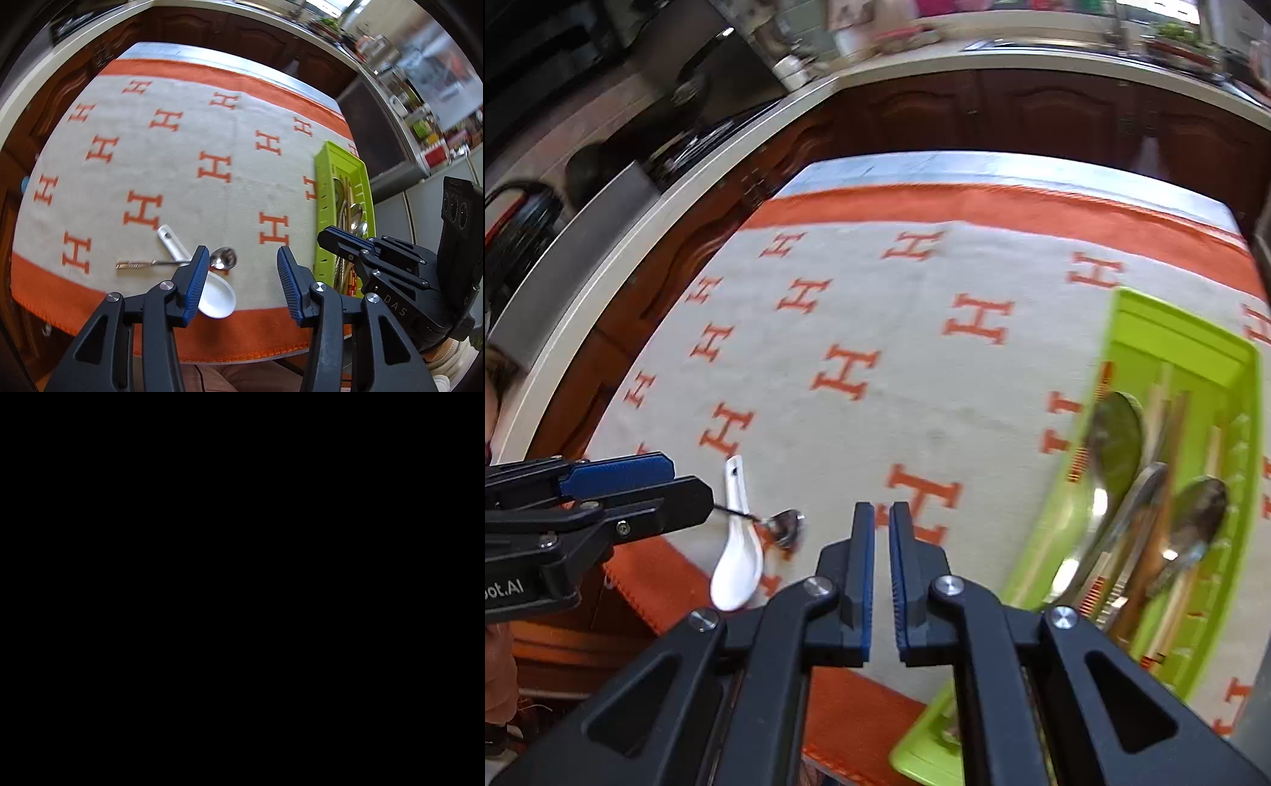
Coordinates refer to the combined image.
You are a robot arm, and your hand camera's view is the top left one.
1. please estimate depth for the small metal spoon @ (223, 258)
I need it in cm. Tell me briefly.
The range from the camera to the small metal spoon @ (223, 258) is 21.4 centimetres.
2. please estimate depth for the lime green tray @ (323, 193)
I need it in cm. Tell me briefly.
The range from the camera to the lime green tray @ (323, 193) is 28.1 centimetres.
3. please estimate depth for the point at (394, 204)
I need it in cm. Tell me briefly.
The range from the camera to the point at (394, 204) is 54.5 centimetres.
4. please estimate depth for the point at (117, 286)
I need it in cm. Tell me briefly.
The range from the camera to the point at (117, 286) is 16.1 centimetres.
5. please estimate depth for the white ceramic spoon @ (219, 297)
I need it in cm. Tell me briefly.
The range from the camera to the white ceramic spoon @ (219, 297) is 18.4 centimetres.
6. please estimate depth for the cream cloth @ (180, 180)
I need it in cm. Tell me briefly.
The range from the camera to the cream cloth @ (180, 180) is 23.1 centimetres.
